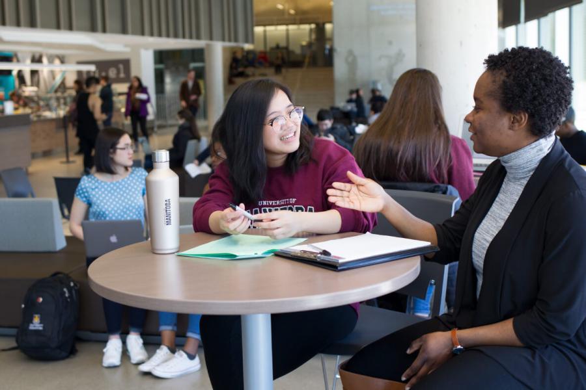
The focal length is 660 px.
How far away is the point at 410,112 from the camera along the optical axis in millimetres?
3125

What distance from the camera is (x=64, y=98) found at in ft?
48.5

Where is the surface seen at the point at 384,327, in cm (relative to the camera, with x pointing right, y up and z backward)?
(29, -42, -207)

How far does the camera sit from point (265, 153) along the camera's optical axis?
2053 mm

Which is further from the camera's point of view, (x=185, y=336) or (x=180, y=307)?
(x=185, y=336)

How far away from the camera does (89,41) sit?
610 inches

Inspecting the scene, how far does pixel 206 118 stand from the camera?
72.2ft

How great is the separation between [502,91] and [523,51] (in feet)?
0.34

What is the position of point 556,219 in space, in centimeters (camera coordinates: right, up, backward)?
(57, -5, -142)

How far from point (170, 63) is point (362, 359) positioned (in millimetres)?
23968

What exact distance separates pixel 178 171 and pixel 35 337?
3554 mm

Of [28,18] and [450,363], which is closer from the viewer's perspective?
[450,363]

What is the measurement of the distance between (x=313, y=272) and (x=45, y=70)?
64.5 feet

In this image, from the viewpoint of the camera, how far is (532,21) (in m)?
11.1

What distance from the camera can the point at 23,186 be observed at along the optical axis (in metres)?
5.18

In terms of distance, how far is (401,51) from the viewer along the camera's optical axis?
18.7m

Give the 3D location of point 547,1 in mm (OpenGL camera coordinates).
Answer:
(3076, 2337, -7973)

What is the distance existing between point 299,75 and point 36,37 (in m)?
13.4

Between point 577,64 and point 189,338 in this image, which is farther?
point 577,64

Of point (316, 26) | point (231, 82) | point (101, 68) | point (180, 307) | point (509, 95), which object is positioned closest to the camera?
point (180, 307)

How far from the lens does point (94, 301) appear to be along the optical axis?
3455 mm

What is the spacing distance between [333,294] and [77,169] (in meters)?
10.4

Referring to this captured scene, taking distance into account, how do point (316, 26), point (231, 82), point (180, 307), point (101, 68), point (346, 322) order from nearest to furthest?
point (180, 307) → point (346, 322) → point (101, 68) → point (231, 82) → point (316, 26)
